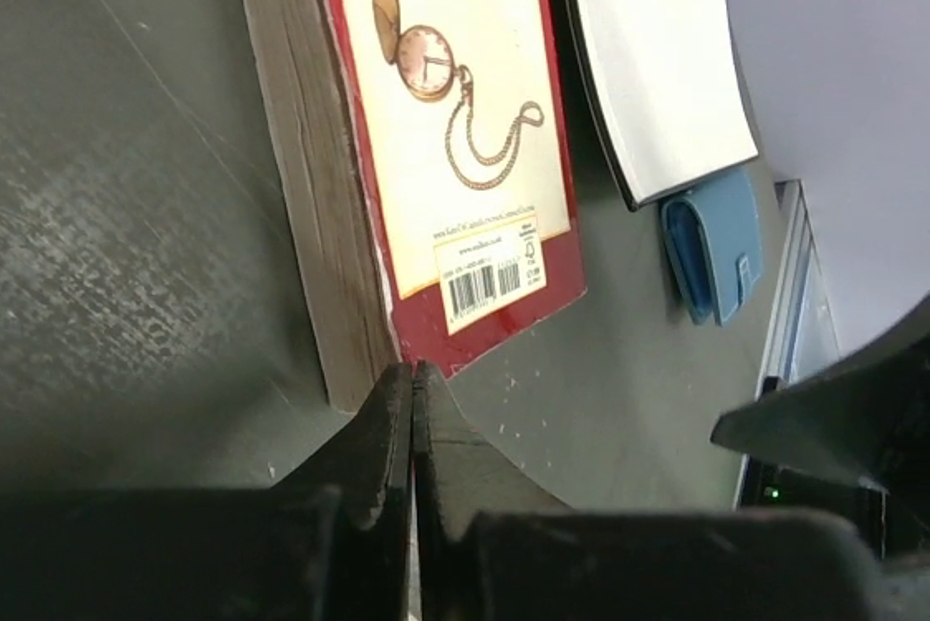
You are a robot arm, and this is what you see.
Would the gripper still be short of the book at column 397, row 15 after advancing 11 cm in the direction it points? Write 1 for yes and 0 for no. 0
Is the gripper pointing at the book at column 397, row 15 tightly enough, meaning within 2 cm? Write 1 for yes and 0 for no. 0
